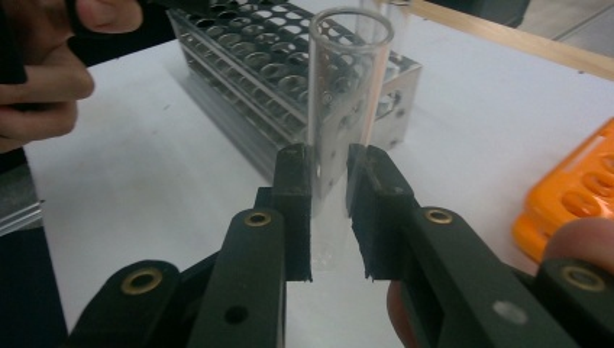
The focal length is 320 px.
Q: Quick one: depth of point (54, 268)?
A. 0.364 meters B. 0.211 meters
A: B. 0.211 meters
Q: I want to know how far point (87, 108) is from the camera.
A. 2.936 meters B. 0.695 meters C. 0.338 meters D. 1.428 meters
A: C. 0.338 meters
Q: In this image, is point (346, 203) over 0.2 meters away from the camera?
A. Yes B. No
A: B. No
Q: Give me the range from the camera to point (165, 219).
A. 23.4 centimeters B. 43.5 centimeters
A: A. 23.4 centimeters
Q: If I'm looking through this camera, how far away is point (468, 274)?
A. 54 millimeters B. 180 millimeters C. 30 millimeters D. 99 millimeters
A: A. 54 millimeters
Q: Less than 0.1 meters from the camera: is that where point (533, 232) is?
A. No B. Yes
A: A. No
